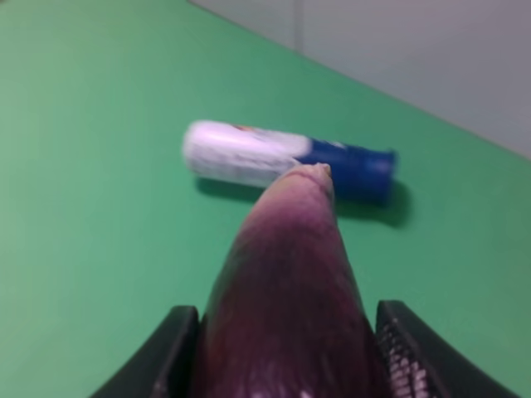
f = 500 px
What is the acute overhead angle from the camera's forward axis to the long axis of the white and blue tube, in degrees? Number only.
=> 79
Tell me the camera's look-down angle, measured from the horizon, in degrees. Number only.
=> 54
